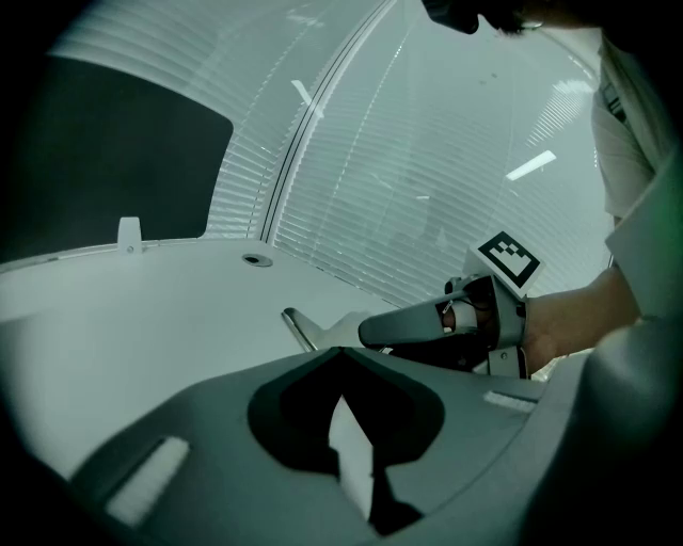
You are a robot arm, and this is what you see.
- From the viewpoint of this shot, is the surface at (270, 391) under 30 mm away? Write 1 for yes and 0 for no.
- 0
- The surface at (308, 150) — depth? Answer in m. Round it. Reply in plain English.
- In camera coordinates, the surface at (308, 150) has a depth of 0.41 m.
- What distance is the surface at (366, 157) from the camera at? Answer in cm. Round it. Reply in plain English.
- From where the picture was taken, the surface at (366, 157) is about 38 cm away.
